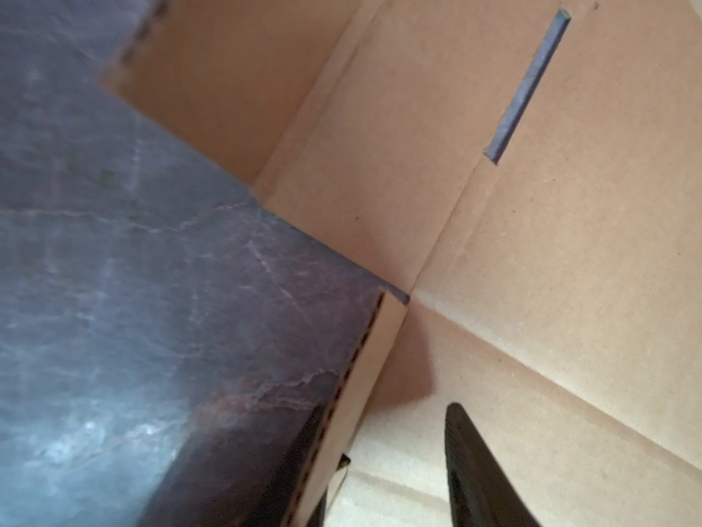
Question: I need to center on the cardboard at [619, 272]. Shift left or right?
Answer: Right

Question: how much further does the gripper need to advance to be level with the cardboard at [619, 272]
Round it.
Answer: About 0.04 metres

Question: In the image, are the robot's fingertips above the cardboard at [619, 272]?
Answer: No

